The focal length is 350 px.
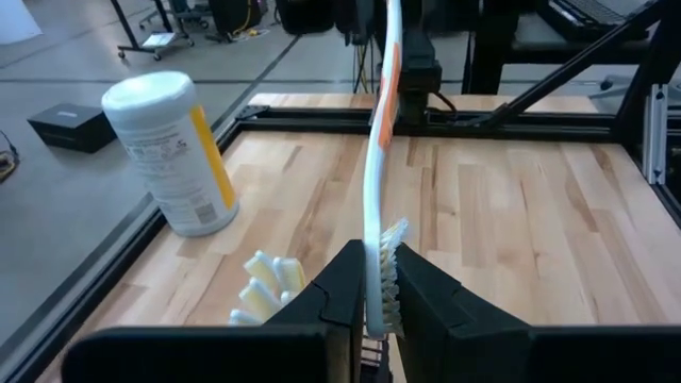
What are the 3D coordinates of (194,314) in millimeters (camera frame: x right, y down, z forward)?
(-181, 145, 415)

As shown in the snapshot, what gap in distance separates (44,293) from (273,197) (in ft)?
5.355

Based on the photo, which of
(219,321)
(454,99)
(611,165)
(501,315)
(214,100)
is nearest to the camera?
(501,315)

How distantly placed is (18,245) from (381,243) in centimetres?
242.5

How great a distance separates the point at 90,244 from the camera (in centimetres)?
175.0

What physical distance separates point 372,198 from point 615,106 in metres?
0.750

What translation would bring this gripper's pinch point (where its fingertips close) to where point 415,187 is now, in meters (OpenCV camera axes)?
(0.106, -0.030, 0.447)

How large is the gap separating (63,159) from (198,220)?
2636mm

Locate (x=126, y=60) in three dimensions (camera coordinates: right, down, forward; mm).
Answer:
(-2344, -1450, 3675)

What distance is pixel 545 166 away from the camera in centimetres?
56.5

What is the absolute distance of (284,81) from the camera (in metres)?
3.002

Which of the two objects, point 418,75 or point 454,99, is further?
point 454,99

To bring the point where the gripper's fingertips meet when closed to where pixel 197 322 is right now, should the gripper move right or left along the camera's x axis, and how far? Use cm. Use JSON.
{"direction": "left", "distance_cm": 18.3}

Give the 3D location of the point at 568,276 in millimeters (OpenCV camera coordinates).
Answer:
(270, 98, 408)

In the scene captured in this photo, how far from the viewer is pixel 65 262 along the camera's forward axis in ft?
5.479

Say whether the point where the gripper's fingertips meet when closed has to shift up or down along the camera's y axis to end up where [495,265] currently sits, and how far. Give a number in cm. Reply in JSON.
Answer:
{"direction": "down", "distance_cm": 7.0}

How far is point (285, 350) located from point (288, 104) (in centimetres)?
82.1

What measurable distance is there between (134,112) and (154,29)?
15.179ft

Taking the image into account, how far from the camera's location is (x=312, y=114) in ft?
2.457

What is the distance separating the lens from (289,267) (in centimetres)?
22.4

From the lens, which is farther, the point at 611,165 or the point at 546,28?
the point at 546,28

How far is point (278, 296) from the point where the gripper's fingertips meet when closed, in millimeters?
138

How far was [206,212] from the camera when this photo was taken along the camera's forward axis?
49.6cm

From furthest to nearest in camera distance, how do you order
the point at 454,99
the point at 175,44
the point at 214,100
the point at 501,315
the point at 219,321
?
1. the point at 175,44
2. the point at 214,100
3. the point at 454,99
4. the point at 219,321
5. the point at 501,315

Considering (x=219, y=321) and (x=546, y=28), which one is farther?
(x=546, y=28)

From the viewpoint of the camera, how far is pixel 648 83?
0.523 metres

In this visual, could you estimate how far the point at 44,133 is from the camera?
2.483 m
